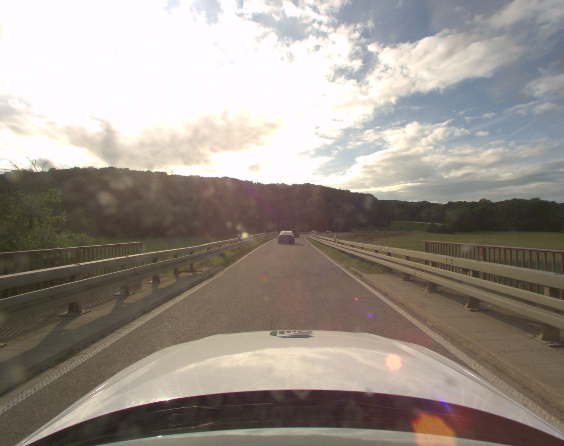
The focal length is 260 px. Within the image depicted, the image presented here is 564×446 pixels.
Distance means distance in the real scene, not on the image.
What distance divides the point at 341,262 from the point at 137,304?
8.77m

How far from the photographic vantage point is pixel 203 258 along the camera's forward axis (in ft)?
38.4

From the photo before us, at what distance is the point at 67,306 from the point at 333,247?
1596 cm

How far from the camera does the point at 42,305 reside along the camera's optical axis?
142 inches

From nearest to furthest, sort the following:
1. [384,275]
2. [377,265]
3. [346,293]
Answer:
[346,293], [384,275], [377,265]

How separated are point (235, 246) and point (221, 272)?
7285 mm

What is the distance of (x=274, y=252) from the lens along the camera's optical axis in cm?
1645

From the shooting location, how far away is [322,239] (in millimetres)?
24223

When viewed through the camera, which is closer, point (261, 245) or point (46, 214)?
point (46, 214)

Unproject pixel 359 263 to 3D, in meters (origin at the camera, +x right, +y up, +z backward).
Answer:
(3.16, -1.62, -10.40)

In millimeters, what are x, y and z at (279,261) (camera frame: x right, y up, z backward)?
(-87, -1760, -11933)

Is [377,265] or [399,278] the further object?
[377,265]

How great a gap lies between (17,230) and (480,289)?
1732 centimetres

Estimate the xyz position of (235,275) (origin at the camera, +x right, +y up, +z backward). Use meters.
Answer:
(-1.48, -1.67, -8.36)

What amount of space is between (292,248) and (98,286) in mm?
15237

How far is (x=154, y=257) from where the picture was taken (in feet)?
23.4

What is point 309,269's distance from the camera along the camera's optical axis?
31.6 feet

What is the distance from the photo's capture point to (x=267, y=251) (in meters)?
16.9

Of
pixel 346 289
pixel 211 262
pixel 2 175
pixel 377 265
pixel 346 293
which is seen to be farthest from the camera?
pixel 2 175

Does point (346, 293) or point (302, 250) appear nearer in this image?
point (346, 293)

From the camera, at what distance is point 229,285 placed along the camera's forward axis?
695 centimetres

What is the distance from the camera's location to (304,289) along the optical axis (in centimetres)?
642

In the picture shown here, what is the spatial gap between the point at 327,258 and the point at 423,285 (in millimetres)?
7486
